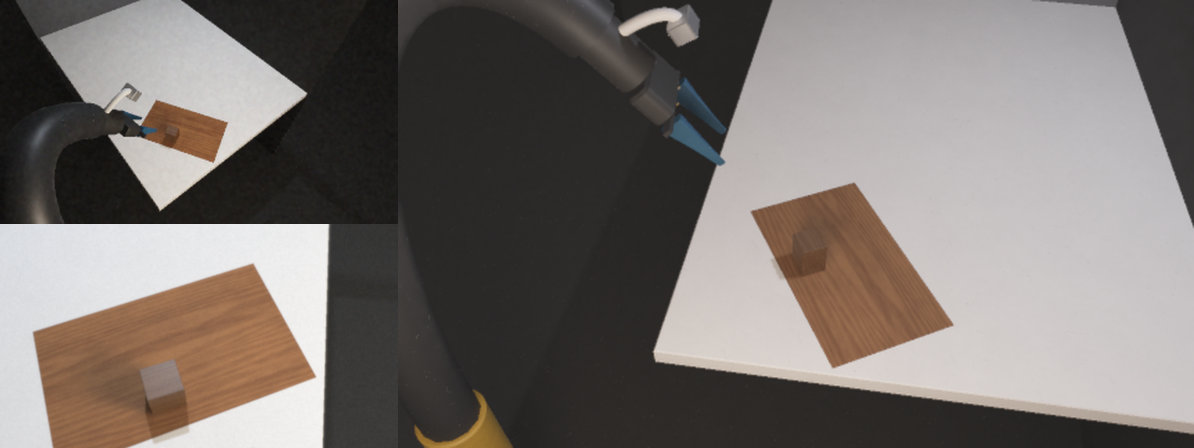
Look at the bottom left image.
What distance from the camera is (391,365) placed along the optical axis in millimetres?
1190

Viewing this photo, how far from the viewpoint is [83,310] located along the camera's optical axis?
53.7cm

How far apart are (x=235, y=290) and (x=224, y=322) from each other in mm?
61

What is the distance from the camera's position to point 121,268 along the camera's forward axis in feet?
1.878

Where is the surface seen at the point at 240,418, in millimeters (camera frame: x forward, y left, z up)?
(459, -52, -105)

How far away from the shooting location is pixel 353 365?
119.3 centimetres

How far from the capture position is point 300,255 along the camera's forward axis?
1.897 ft

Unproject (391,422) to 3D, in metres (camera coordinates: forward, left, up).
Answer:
(1.106, -0.590, -0.263)

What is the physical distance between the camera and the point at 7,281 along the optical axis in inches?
22.20

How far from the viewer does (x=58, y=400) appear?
0.473m

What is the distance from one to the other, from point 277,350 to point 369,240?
1.171 m

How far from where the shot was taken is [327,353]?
1.215m

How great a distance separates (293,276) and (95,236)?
0.331 m

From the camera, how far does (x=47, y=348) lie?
509 mm

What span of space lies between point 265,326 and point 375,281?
40.14 inches

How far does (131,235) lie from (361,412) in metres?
0.904

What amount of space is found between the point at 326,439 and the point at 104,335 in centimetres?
83.0

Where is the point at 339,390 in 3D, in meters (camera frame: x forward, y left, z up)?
(1.154, -0.449, -0.175)
